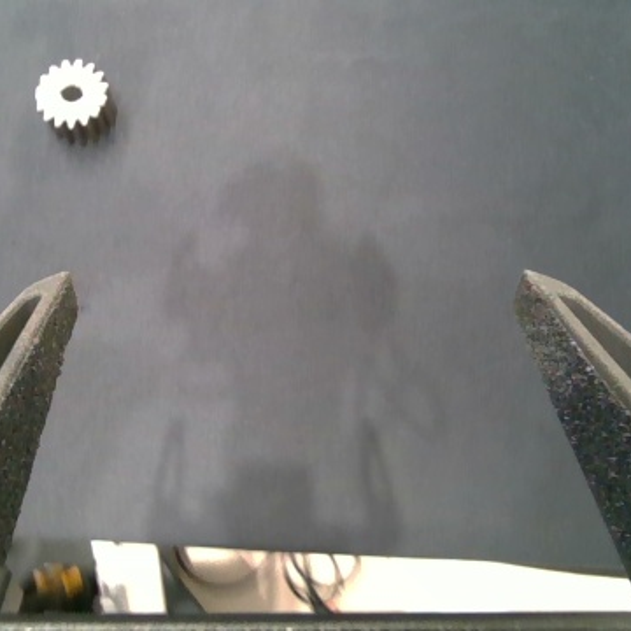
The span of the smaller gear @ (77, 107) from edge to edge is 4.1 centimetres.
